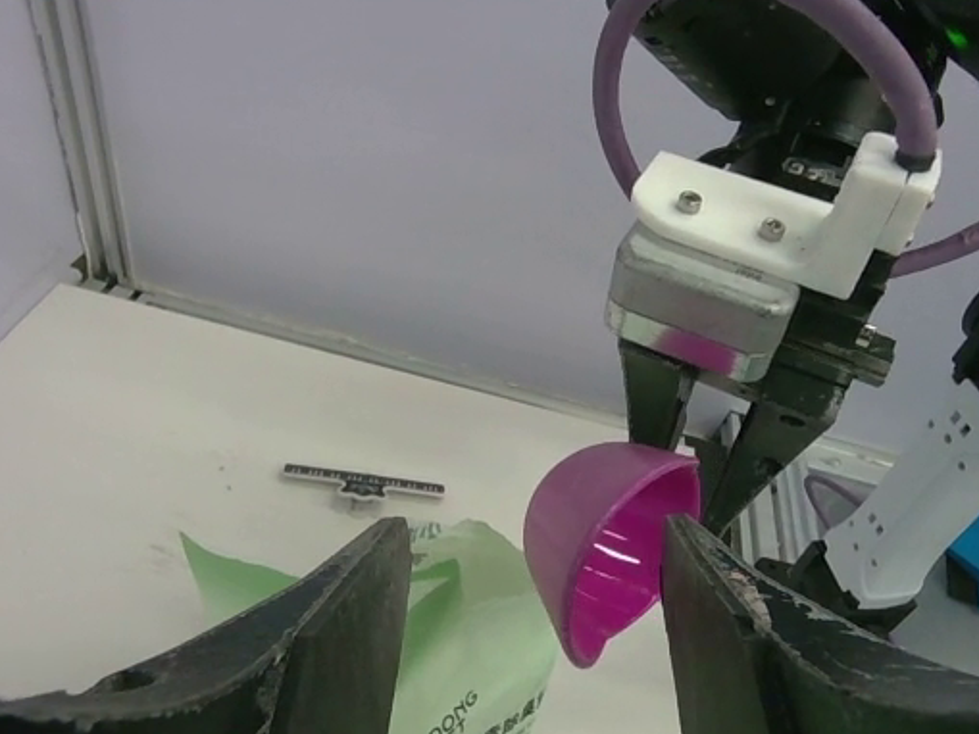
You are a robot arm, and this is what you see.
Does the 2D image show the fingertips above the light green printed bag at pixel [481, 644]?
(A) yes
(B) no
(A)
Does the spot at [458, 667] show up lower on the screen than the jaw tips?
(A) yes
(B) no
(A)
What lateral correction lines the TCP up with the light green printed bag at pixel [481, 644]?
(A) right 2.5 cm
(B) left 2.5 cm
(B)
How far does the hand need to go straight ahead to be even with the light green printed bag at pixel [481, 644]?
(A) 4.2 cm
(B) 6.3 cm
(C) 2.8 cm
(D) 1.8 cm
(B)
